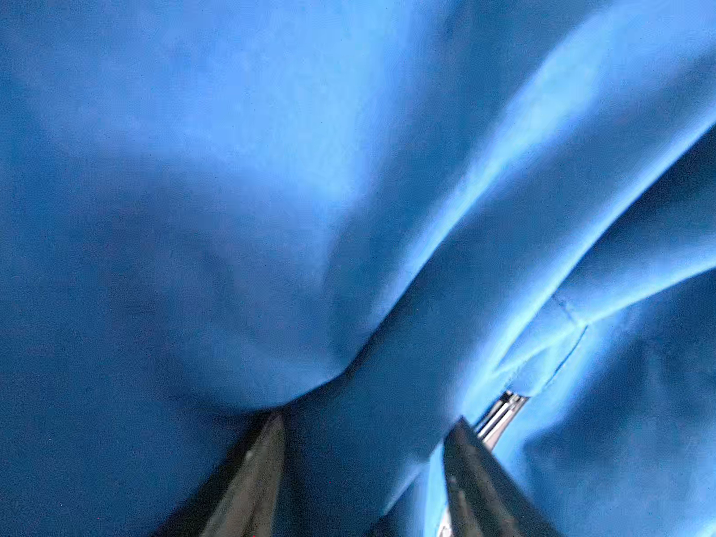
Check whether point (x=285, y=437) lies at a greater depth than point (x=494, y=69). Yep.
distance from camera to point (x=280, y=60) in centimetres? Approximately 5.7 cm.
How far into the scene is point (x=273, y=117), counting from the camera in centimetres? Approximately 6.2 cm.
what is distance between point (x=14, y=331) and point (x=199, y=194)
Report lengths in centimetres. Approximately 4.4 cm.
